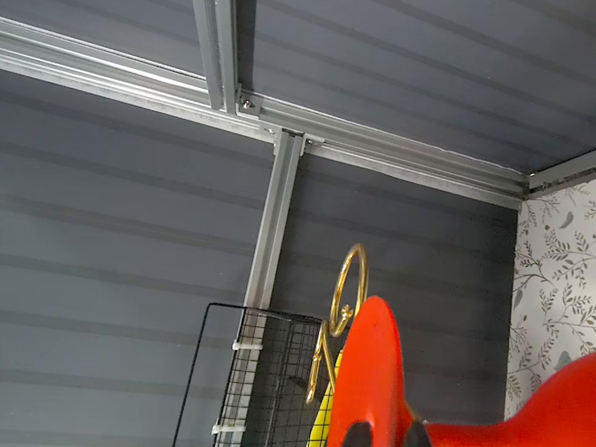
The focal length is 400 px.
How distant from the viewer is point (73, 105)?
575 mm

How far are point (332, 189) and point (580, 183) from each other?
1.115 ft

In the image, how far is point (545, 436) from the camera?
4.67 inches

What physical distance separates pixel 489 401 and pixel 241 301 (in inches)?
15.68

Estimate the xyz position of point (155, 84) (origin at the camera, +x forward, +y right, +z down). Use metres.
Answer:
(0.563, -0.172, -0.166)

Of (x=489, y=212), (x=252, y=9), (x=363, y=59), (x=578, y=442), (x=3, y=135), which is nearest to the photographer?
(x=578, y=442)

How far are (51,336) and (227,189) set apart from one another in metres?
0.247

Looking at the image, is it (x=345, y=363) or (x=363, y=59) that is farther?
(x=363, y=59)

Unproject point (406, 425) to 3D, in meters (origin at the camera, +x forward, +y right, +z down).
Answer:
(0.089, 0.025, 0.043)

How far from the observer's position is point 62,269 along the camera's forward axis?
548 mm

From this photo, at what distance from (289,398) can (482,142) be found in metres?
0.417

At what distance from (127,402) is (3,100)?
367 mm

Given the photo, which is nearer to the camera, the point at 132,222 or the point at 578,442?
the point at 578,442

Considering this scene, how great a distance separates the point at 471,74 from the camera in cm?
39.3

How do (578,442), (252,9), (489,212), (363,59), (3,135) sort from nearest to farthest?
1. (578,442)
2. (252,9)
3. (363,59)
4. (3,135)
5. (489,212)

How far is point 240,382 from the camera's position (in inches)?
20.78

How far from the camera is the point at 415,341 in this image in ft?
1.914

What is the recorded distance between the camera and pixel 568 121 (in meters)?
0.424

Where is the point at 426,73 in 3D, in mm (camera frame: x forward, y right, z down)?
(412, 139, -152)

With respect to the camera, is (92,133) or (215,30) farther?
(92,133)

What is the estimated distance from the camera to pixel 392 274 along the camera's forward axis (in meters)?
0.593

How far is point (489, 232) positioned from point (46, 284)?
0.602 meters

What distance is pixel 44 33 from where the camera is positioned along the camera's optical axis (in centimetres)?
54.6
